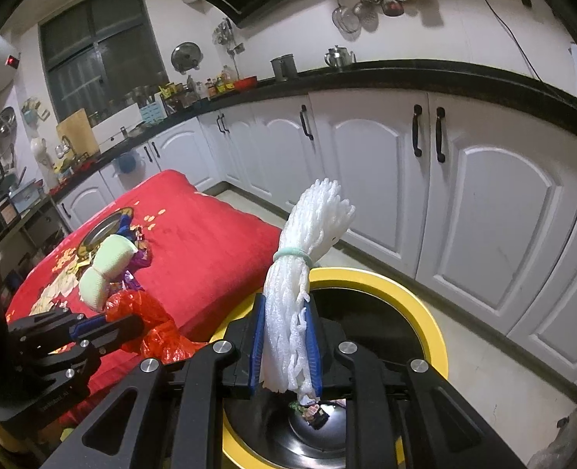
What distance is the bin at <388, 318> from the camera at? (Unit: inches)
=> 10.7 in
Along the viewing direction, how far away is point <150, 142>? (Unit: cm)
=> 139.6 cm
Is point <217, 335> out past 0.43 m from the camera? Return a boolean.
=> False
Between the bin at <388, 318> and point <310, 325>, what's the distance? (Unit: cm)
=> 22.4 cm
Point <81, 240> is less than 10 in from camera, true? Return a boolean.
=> False
